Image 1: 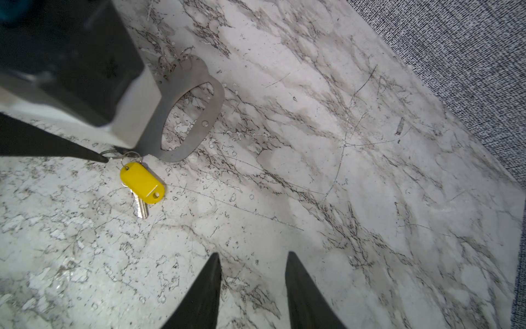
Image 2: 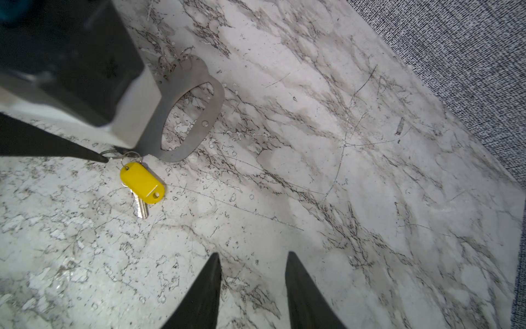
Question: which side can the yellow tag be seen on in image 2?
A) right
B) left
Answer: B)

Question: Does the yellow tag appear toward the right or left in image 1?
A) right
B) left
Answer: B)

